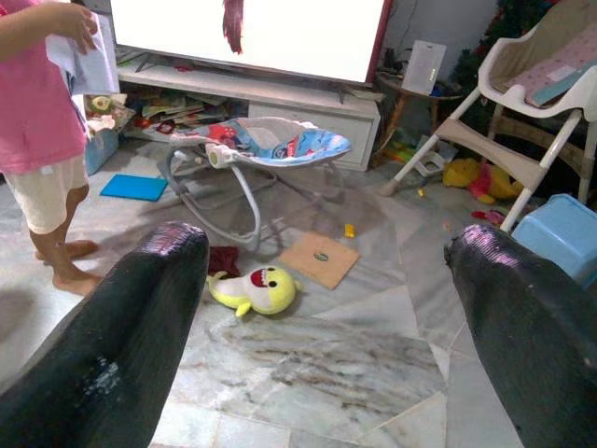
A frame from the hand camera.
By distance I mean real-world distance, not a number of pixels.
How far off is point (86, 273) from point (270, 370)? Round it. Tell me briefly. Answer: Best guess: 57 centimetres.
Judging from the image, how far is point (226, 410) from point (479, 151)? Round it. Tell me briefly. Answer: Around 117 centimetres, point to point.
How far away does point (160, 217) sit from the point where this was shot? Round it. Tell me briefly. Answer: 131 centimetres or so.
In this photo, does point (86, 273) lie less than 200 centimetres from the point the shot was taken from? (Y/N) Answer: Y
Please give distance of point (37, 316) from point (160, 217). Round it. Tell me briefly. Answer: Roughly 48 centimetres in a straight line.
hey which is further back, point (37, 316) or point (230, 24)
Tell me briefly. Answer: Farther: point (230, 24)
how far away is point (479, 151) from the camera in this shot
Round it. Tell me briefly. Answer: It's about 136 centimetres away.
